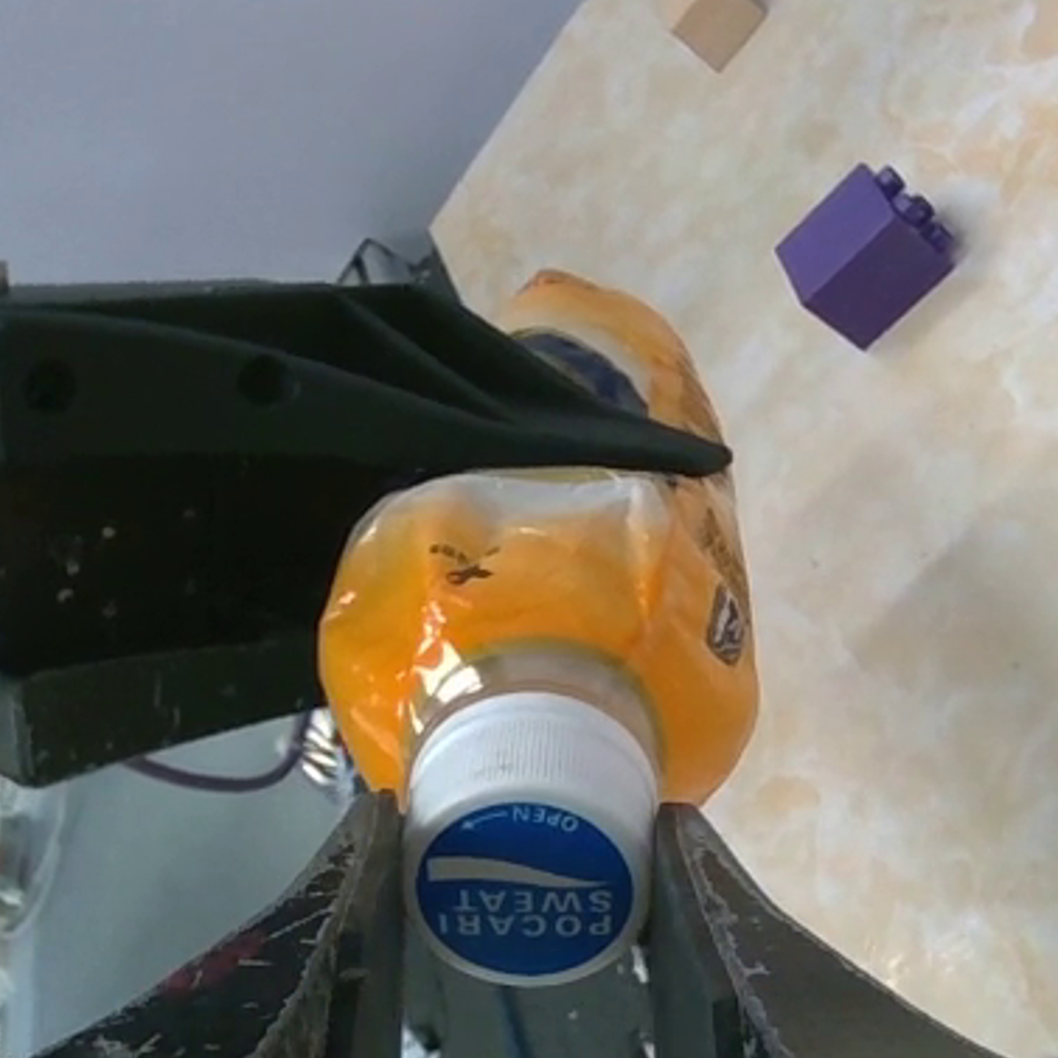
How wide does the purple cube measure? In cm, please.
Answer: 4.6
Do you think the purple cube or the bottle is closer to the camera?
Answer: bottle
